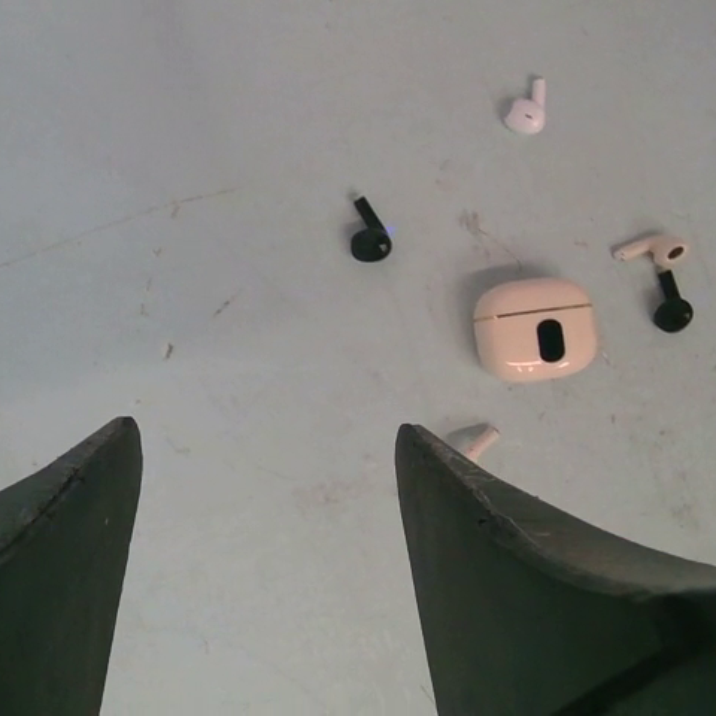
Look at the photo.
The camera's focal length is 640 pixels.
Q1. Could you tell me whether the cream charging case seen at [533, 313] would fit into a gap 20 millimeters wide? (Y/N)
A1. N

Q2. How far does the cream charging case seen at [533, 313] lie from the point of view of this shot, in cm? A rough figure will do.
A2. approx. 28 centimeters

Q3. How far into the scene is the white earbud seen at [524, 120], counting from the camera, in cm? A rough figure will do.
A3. approx. 30 centimeters

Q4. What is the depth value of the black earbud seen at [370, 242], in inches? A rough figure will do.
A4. approx. 11 inches

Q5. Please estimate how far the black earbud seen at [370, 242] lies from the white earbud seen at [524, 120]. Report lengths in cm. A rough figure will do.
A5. approx. 10 centimeters

